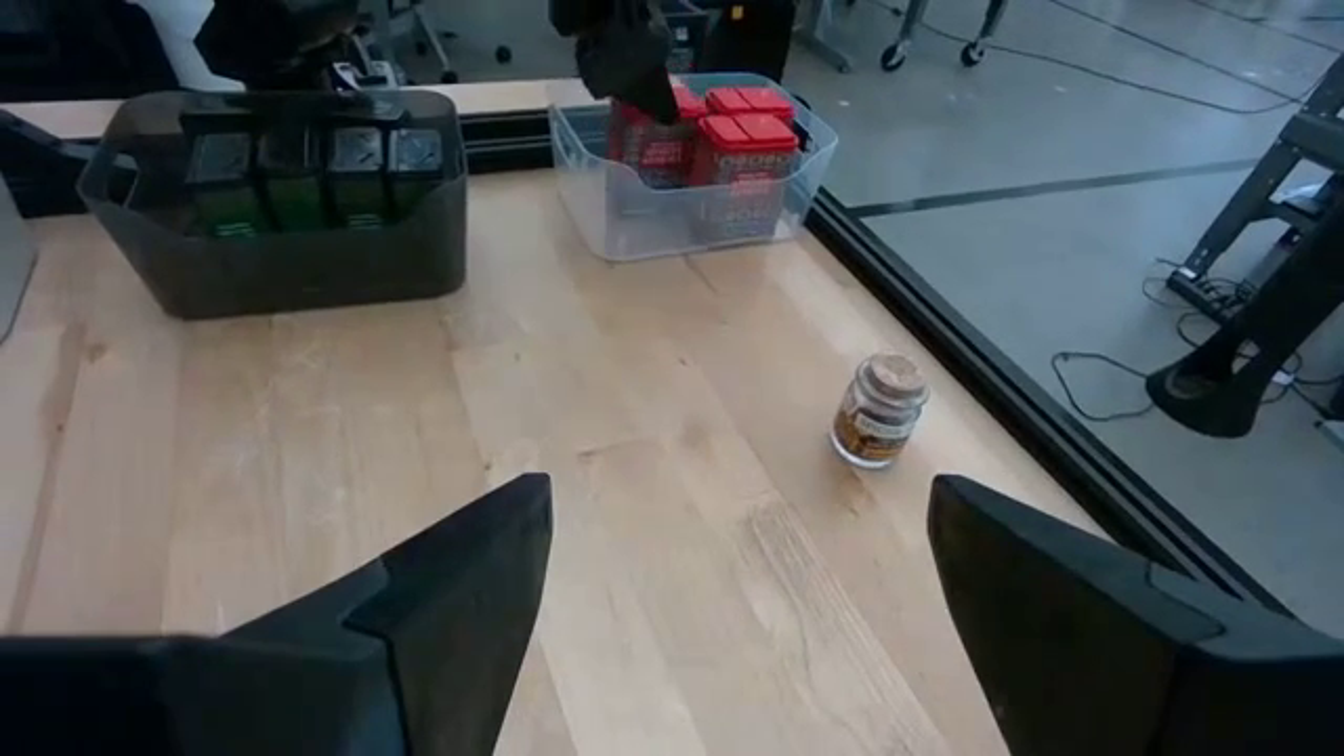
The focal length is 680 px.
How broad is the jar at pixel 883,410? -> 4.1 cm
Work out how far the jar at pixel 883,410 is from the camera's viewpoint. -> 35.3 cm
